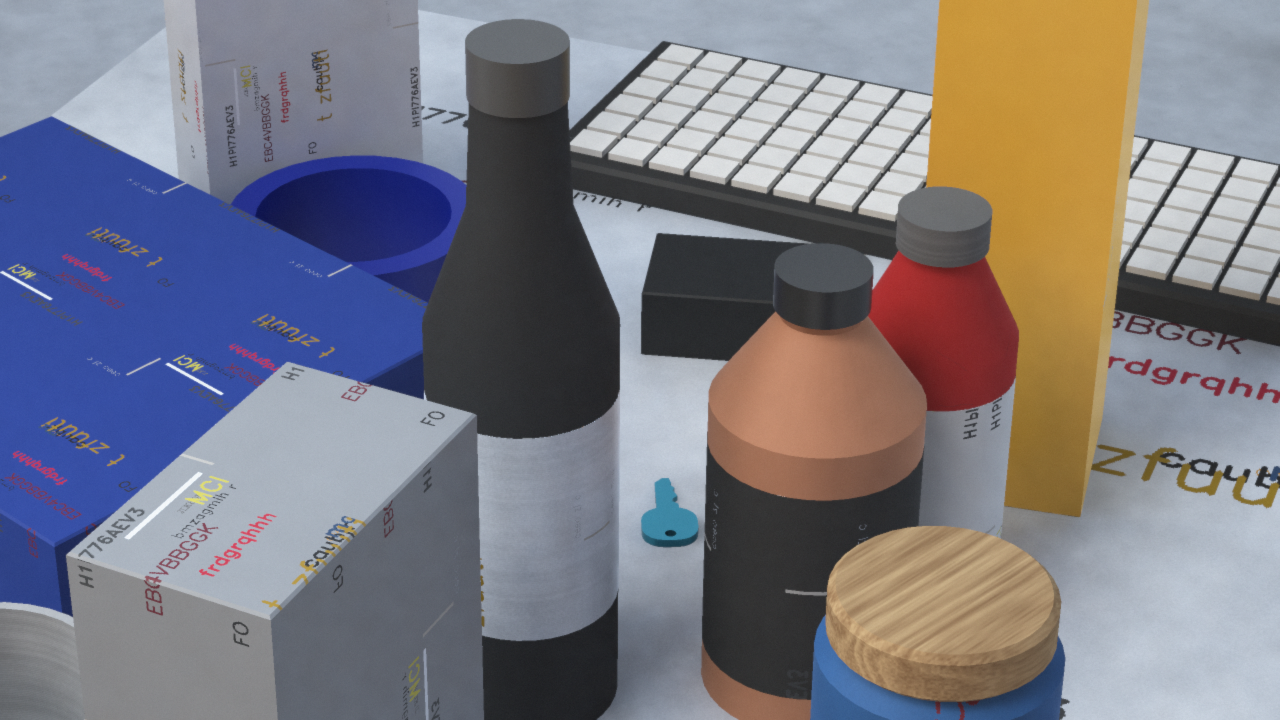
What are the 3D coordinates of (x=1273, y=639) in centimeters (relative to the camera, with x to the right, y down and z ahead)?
(21.3, 9.4, 96.2)

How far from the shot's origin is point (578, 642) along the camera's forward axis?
2.950ft

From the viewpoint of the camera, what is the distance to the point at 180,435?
0.915 meters

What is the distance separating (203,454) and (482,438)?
0.381ft

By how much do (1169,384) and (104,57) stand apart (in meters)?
2.298

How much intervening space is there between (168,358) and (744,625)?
215mm

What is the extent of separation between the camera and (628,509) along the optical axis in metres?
1.024

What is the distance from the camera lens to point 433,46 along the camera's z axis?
135.1cm

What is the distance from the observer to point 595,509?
0.879 metres

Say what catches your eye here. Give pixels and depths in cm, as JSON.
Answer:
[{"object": "key", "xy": [668, 519], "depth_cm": 101.4}, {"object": "keyboard", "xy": [875, 154], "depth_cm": 122.4}]

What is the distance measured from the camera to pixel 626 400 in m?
1.086

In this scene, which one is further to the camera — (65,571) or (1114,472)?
(1114,472)

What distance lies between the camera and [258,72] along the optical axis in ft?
3.670

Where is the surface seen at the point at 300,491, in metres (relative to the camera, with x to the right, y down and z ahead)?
(-0.089, 0.034, 0.747)

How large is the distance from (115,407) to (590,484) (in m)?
0.167

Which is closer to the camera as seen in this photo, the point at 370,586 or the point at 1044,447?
the point at 370,586

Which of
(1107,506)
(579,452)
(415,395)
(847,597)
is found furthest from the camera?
(1107,506)

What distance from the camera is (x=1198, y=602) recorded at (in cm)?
98.0
